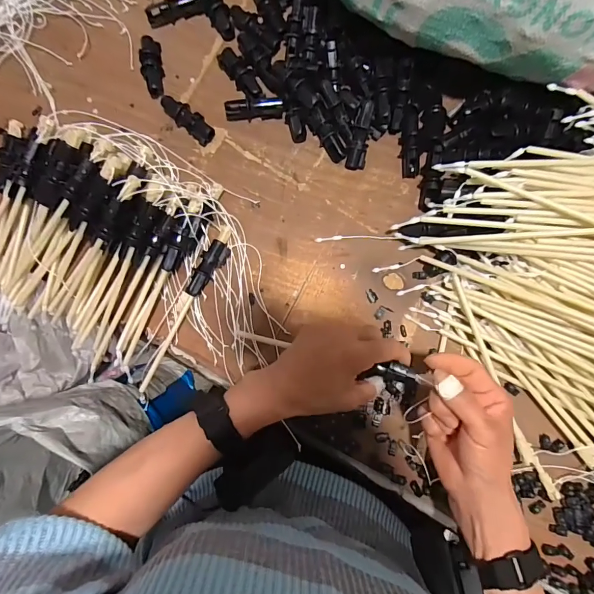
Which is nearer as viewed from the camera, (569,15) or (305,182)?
(569,15)

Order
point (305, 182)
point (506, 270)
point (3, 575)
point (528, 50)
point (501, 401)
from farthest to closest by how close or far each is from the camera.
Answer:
point (305, 182) → point (506, 270) → point (528, 50) → point (501, 401) → point (3, 575)

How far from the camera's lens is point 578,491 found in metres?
0.383

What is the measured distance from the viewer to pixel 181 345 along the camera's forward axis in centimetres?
42.4

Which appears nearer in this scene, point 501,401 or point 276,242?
point 501,401

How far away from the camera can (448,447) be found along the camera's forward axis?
12.85 inches

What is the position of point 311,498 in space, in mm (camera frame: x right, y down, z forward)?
(14, 197, 362)

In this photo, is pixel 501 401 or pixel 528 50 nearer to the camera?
pixel 501 401

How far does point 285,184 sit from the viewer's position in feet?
1.490

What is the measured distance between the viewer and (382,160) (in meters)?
0.452

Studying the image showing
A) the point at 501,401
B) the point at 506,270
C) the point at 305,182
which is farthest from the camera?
the point at 305,182

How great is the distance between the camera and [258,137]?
46.3 centimetres

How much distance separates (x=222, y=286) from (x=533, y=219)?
32.5 centimetres

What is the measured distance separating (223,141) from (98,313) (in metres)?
0.244

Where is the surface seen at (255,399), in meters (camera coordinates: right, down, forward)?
(-0.033, 0.084, 0.307)

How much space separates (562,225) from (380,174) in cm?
19.1

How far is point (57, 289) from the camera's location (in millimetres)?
419

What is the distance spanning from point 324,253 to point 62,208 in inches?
10.84

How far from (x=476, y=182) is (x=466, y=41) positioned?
0.412 feet

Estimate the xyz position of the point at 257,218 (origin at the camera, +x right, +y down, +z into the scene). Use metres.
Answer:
(-0.045, -0.089, 0.444)

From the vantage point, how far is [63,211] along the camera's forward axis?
393 millimetres

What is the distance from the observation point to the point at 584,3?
0.302 m

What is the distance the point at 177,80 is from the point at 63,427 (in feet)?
1.711
